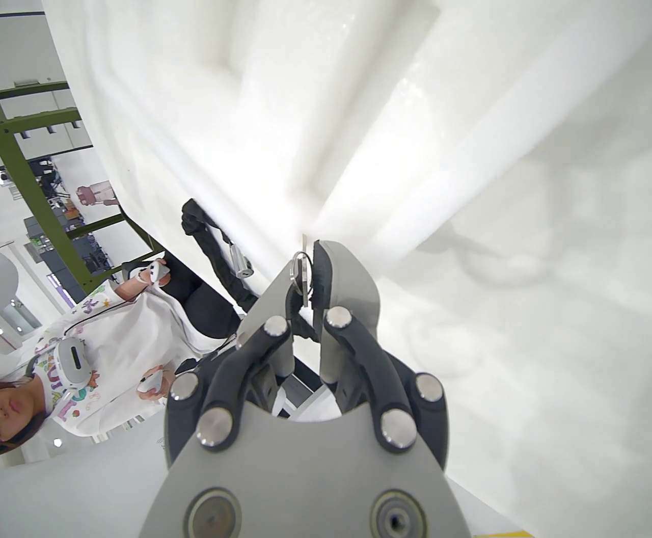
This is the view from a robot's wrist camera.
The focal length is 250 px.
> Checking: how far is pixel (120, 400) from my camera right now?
724 mm
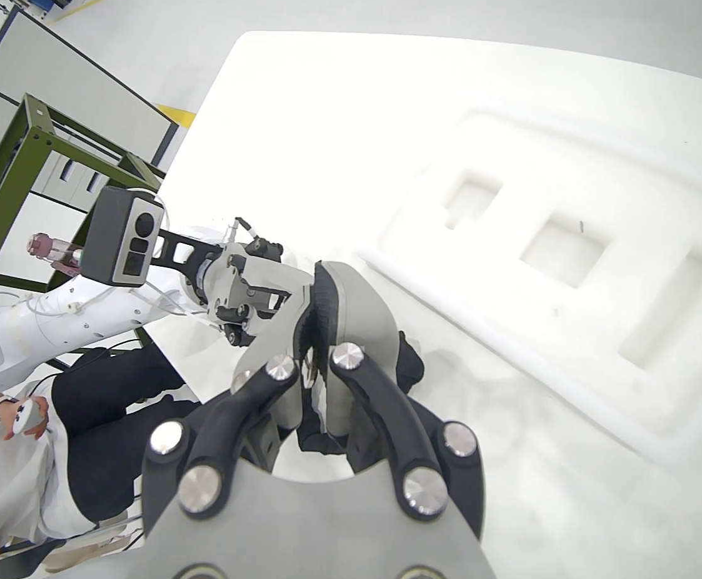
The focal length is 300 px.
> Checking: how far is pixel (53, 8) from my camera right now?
3918 mm
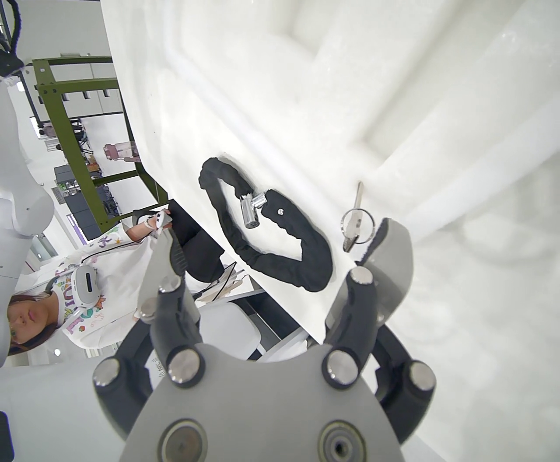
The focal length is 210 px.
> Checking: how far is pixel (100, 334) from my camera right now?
724 mm
